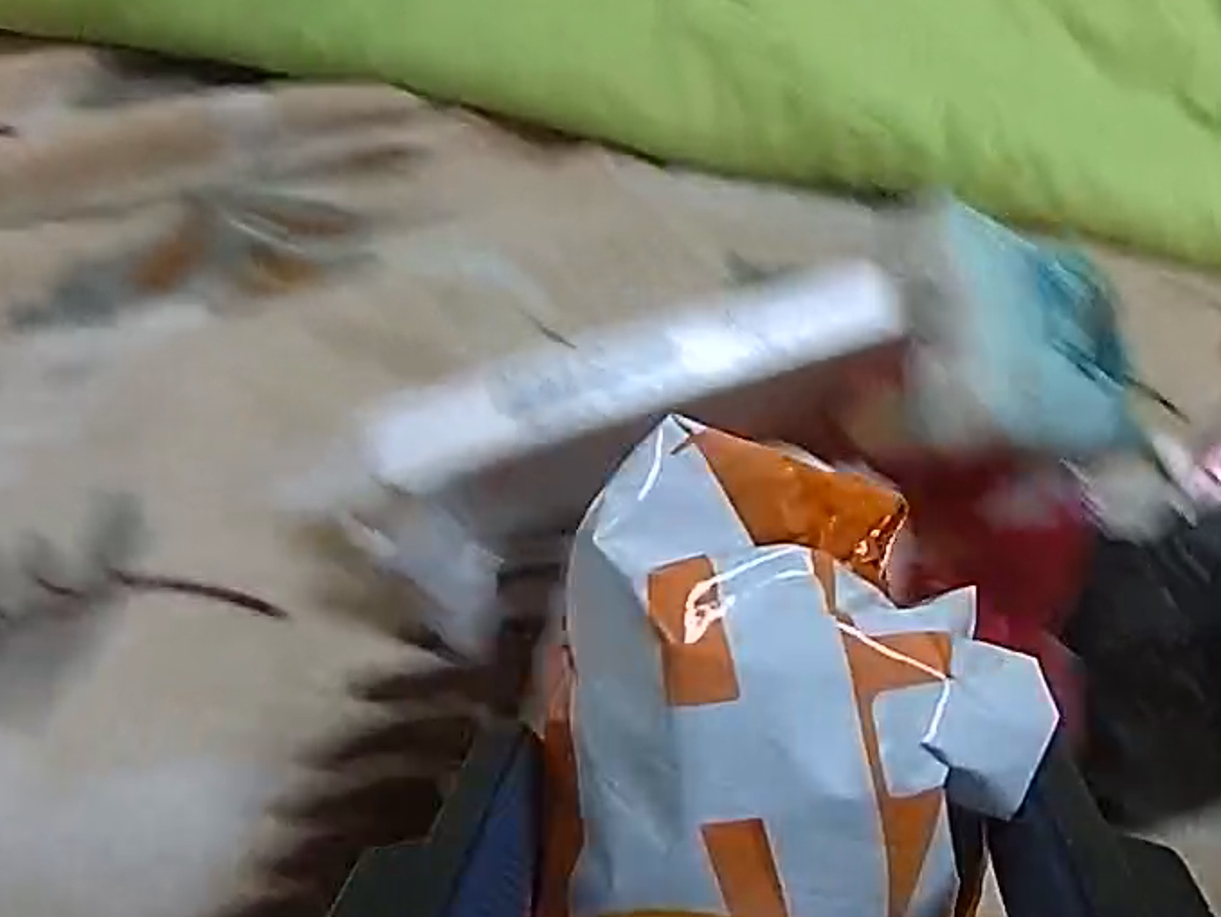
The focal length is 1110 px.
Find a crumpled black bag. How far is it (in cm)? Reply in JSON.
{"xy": [1194, 669], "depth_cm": 19.7}
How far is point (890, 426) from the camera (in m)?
0.228
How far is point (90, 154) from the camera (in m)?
0.341
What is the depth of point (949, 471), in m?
0.234
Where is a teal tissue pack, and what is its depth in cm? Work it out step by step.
Location: (1014, 326)
Endpoints: (1016, 231), (1027, 456)
Span in pixels = √((1027 − 1016)² + (456 − 231)²) = 225 px
True span ≈ 4.9 cm
Distance from the camera = focal length × true span ÷ span in pixels = 1110 × 4.9 ÷ 225 = 24.2 cm
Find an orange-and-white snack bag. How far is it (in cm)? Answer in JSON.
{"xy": [762, 741], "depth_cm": 9.5}
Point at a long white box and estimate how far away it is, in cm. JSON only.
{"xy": [636, 381], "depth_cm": 20.8}
